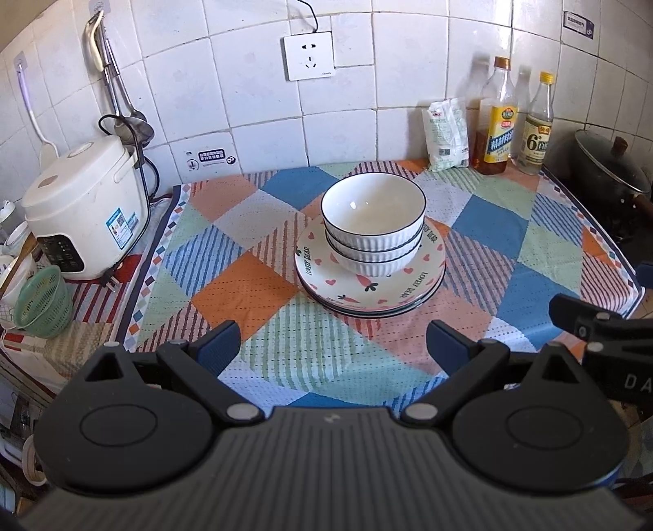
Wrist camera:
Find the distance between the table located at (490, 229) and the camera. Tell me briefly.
It's about 476 millimetres away.
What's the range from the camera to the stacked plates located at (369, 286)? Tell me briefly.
Close to 389 millimetres.
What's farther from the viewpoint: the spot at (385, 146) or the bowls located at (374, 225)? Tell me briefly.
The spot at (385, 146), I'd say.
